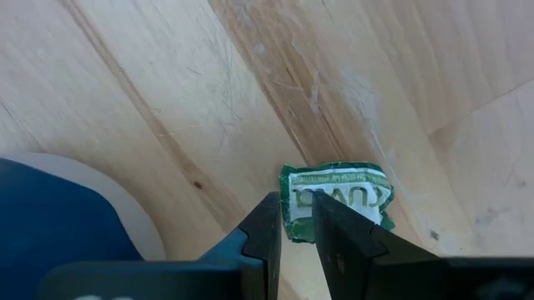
How much should the claw move across and up or down to aim at the pale green-and-white Stevia packet? A rough figure will do.
right 0.02 m, up 0.01 m
What depth does the camera see the pale green-and-white Stevia packet at? A rough figure will do.
roughly 0.10 m
